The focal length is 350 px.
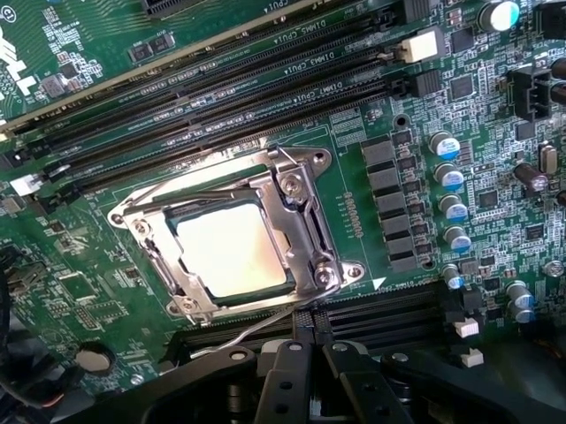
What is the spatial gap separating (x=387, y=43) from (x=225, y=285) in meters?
0.12

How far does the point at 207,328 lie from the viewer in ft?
0.61

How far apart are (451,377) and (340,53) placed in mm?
102

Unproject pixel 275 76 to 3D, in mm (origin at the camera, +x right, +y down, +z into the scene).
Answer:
(-3, -49, 121)

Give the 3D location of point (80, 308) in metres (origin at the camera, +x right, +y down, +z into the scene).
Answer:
(-0.111, 0.051, 0.189)

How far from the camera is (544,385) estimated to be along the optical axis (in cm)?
15.2

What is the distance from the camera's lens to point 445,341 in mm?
160

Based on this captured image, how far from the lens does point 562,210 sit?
5.41 inches

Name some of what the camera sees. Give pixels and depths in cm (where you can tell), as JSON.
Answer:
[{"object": "cpu", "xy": [232, 252], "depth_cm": 15.1}, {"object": "green motherboard", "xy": [72, 292], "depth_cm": 18.4}, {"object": "thin wire lever", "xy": [241, 336]}]

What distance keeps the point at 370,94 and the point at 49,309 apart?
20.0cm

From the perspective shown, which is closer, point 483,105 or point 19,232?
point 483,105

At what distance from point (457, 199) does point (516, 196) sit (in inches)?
0.93

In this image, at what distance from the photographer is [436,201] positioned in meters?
0.14

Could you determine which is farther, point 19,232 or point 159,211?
point 19,232

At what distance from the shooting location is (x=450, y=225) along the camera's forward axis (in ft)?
0.47

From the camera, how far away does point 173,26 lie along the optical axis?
118 mm

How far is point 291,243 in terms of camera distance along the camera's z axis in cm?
14.7
